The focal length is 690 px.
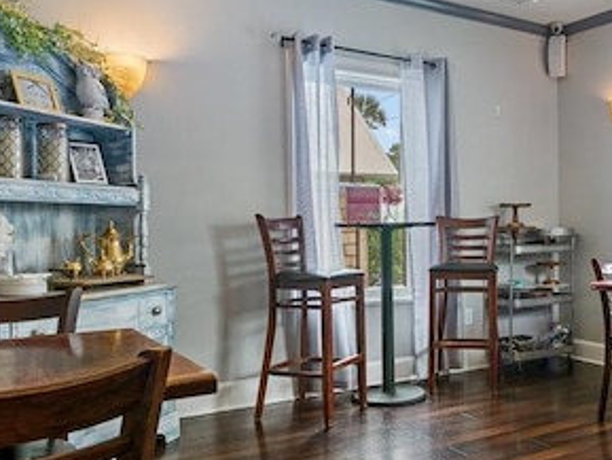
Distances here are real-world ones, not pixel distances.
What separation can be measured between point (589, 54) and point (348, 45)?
1.94 metres

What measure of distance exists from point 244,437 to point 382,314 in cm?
114

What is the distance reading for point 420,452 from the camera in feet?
10.4

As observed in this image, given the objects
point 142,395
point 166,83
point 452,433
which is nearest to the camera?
point 142,395

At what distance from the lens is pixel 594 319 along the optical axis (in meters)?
4.93

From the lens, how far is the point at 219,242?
4228 mm

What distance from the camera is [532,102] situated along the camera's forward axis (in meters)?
5.23

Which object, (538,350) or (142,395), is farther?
(538,350)

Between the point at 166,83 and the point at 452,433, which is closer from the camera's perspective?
the point at 452,433

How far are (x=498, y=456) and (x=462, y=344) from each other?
134 centimetres

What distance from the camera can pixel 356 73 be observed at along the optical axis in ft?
15.2

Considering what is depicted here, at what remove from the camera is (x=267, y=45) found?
14.2ft

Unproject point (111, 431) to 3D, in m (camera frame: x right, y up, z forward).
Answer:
(-0.84, -0.90, 3.33)

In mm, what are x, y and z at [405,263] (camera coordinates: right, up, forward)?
(710, -238, 4790)

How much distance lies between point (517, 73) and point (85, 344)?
4.29 metres

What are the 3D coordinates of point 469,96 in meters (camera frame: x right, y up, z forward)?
(1.21, 0.99, 4.97)

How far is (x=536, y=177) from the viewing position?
5231 mm

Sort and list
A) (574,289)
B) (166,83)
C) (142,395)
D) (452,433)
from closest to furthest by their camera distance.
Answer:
(142,395) → (452,433) → (166,83) → (574,289)

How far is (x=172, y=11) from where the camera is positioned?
4.12 meters

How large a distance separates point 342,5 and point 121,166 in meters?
1.79

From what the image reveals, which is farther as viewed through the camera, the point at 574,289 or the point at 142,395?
the point at 574,289

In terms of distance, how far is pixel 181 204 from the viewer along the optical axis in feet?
13.6

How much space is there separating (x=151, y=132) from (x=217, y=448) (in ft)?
5.77
